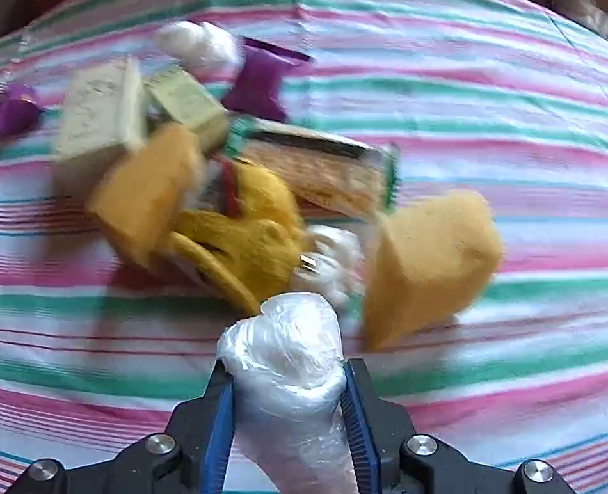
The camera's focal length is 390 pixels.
From the look of it, the spot at x=494, y=136 is 27.1 centimetres from the camera.
The spot at x=275, y=289 appears at a camera distance of 19.2 centimetres.
The camera is separated from the spot at x=539, y=103 by 29.5 centimetres.
